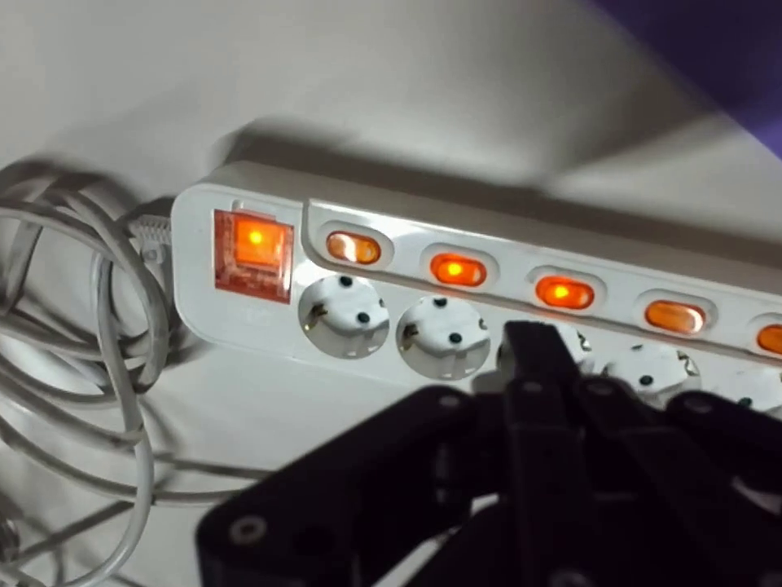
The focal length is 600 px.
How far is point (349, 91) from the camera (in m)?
0.24
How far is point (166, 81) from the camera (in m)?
0.25
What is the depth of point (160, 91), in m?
0.26
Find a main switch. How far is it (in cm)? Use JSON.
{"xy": [258, 248], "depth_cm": 23.8}
